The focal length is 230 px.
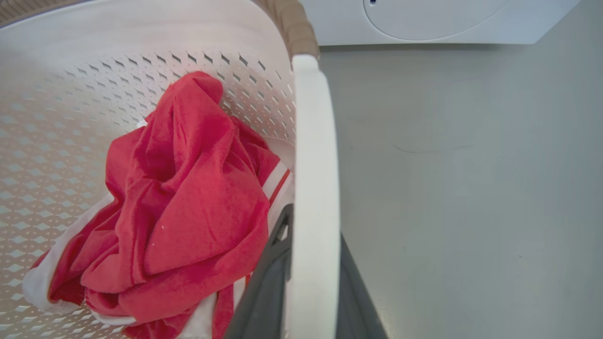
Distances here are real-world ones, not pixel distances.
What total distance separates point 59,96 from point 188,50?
0.141 m

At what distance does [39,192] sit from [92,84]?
118 mm

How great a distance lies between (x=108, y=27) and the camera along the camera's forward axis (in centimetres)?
13.5

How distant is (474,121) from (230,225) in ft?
0.677

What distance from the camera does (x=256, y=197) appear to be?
0.466 feet

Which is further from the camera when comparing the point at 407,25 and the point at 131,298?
the point at 407,25

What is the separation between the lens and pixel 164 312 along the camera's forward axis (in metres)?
0.141

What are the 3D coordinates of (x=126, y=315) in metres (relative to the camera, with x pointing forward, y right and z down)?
(0.148, -0.115, 0.086)

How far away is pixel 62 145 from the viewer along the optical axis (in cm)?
21.6

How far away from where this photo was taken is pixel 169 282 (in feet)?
0.446

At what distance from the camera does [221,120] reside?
0.469 feet

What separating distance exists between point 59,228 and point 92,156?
0.251 feet

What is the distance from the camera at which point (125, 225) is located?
0.134 meters

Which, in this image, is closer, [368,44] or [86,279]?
[86,279]

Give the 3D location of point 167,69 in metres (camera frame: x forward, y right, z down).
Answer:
(0.165, -0.095, -0.084)

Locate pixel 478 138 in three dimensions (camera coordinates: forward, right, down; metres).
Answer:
(0.183, 0.144, -0.039)

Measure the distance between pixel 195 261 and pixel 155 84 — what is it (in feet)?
0.467

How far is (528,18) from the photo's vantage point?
0.586 ft

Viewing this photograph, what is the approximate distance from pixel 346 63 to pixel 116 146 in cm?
21.6

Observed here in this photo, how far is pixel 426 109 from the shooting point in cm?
19.6

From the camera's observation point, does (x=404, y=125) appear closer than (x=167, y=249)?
No
